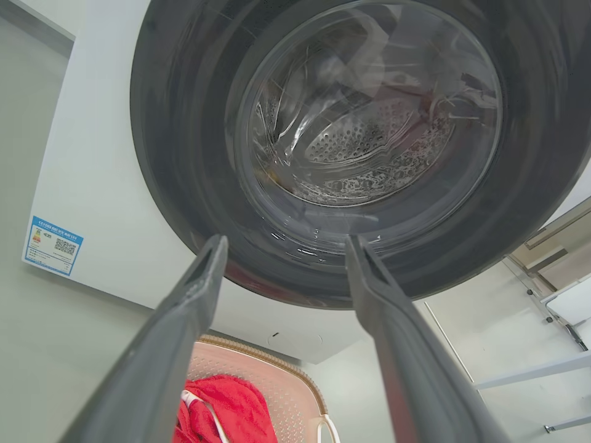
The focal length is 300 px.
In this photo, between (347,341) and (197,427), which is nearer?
(197,427)

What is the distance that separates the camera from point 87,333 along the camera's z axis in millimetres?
450

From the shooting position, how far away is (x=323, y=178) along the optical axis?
1.407 ft

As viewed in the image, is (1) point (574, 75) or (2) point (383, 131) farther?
(2) point (383, 131)

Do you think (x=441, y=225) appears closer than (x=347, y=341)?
Yes

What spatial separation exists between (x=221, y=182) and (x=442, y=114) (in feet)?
0.913

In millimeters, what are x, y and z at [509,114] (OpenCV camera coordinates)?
(230, -116, 331)

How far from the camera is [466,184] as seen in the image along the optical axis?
15.72 inches

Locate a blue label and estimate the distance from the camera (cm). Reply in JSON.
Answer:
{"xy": [52, 245], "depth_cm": 47.5}

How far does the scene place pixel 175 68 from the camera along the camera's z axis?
28.1 centimetres

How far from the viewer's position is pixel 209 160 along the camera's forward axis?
35.6 centimetres

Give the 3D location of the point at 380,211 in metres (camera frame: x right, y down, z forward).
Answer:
(0.125, -0.015, 0.450)

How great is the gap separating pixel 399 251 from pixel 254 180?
22.8cm

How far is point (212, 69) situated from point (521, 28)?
281 mm

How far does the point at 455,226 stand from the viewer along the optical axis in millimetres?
412

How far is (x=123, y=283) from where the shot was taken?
529mm

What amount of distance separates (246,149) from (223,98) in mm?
70

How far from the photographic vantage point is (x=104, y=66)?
306mm
